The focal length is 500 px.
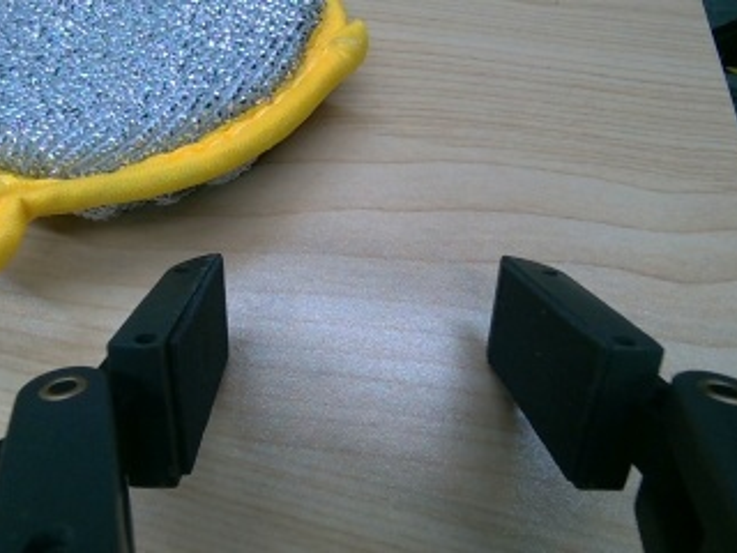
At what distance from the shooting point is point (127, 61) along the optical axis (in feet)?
0.349

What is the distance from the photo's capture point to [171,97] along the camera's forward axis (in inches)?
4.09

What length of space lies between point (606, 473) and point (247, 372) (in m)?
0.069

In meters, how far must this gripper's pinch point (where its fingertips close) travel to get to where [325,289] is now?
0.010

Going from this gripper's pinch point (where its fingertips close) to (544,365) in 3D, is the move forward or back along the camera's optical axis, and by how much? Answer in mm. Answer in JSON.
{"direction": "back", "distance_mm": 31}

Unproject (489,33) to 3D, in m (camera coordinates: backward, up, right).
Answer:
(-0.167, 0.079, 0.039)

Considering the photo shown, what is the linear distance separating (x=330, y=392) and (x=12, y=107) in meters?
0.091

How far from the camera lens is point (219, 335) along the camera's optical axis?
8.9cm

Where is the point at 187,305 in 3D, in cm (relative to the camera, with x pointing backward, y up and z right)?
(-7.3, -0.4, -2.7)

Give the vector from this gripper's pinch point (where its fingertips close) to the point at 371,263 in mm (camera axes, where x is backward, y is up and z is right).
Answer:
(-10, 10, 3)

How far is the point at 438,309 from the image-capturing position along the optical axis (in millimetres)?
119

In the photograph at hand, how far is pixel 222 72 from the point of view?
10.8 cm

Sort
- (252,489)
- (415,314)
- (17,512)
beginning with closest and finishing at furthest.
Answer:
(17,512) → (252,489) → (415,314)

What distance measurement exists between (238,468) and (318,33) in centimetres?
10.1

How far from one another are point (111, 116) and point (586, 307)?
0.319 ft

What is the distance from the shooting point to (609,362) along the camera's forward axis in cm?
6.9

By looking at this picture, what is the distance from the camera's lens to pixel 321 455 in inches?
3.98

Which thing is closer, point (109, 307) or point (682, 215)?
point (109, 307)

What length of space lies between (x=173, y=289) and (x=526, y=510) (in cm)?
7.9

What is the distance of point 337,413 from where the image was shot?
0.105 m

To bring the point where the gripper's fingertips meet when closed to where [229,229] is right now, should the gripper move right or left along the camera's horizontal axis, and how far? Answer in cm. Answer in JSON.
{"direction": "left", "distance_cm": 3.3}

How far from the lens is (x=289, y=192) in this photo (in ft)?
0.427

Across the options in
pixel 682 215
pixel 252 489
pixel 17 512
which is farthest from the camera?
pixel 682 215

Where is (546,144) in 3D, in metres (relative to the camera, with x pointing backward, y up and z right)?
(-0.145, 0.037, 0.049)

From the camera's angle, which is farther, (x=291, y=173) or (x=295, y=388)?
(x=291, y=173)

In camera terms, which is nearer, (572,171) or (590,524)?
(590,524)

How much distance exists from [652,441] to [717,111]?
130 millimetres
